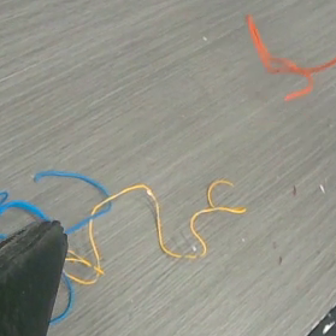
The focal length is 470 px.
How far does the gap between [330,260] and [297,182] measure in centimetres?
8.4

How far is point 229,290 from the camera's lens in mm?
409

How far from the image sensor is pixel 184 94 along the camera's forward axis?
1.476 feet

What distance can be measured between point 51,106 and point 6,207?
0.09 meters

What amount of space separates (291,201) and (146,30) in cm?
21.7

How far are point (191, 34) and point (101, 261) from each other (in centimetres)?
24.0

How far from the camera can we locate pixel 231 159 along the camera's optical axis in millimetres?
447

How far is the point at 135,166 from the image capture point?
412 mm

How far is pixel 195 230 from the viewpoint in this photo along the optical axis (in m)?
0.41

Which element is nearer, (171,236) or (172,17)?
(171,236)

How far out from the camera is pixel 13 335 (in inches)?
4.46

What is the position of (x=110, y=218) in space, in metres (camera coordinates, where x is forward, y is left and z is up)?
(0.391, 0.046, -0.041)

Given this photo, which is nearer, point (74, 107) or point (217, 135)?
point (74, 107)

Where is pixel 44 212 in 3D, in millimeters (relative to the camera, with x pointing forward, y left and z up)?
(376, 95, -35)

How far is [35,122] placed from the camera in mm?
394

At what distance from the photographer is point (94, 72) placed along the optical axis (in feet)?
1.39

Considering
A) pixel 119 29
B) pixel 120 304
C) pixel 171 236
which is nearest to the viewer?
pixel 120 304

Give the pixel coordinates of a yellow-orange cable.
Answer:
(162,235)
